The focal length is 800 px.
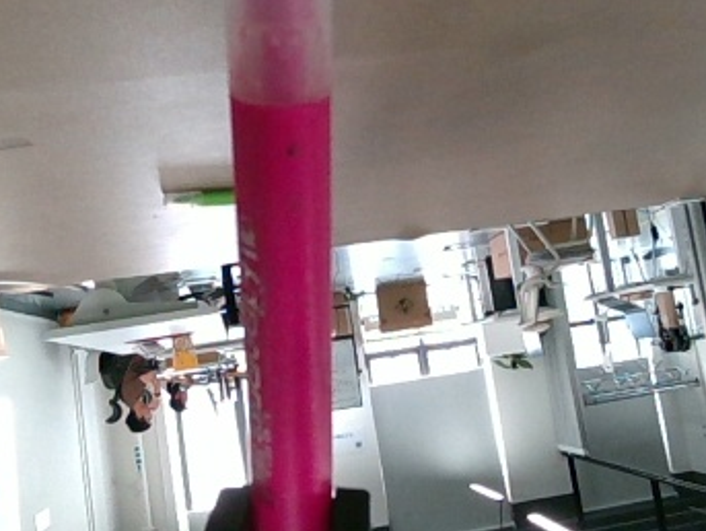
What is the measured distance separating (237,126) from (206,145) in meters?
0.501

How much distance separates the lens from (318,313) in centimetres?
12.3

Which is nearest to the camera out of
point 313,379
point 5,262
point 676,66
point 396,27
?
point 313,379

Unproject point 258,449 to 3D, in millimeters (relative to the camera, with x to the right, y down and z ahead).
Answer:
(-16, 31, 135)

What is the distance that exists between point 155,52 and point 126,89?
0.057 m

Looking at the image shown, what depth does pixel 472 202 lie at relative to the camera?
999 mm

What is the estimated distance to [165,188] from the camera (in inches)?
27.94

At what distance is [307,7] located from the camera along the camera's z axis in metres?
0.103

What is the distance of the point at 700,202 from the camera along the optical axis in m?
1.296

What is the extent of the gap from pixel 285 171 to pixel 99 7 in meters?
0.292

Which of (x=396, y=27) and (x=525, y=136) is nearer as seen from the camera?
(x=396, y=27)

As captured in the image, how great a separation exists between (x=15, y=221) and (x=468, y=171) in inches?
17.76

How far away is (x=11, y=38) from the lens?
38.1 cm

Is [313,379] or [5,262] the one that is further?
[5,262]

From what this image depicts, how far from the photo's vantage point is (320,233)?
0.388 feet

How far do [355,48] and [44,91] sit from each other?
0.592 ft

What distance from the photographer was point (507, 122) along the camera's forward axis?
2.162 feet

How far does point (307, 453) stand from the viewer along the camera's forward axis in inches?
5.21

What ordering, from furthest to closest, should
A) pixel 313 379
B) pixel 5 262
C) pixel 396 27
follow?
pixel 5 262 > pixel 396 27 > pixel 313 379

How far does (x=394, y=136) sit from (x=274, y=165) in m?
0.553

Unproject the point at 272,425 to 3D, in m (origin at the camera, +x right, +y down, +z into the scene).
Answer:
(-0.013, 0.026, 0.130)

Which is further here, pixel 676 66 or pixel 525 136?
pixel 525 136

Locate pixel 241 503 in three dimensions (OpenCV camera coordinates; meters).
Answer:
(-0.021, 0.045, 0.151)
